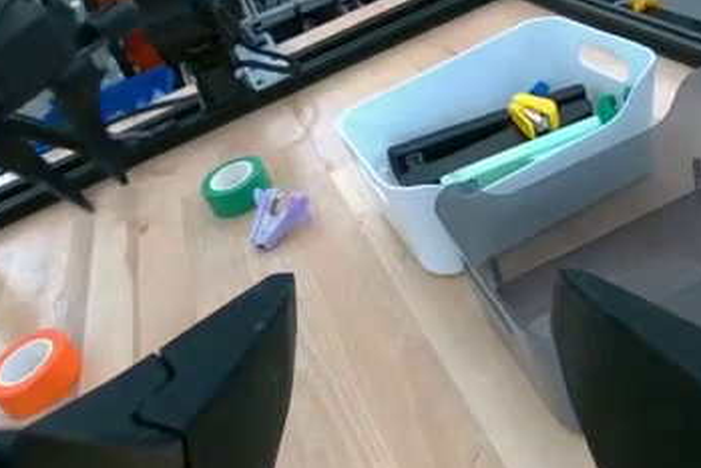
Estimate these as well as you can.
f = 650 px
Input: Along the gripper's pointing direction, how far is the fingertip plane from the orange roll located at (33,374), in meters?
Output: Still 0.286 m.
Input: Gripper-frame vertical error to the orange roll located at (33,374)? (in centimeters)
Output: Shift 23.0 cm down.
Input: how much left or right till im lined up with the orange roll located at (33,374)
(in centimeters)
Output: Should be 24.3 cm to the left.
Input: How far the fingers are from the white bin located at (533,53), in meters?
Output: Looks like 0.444 m.
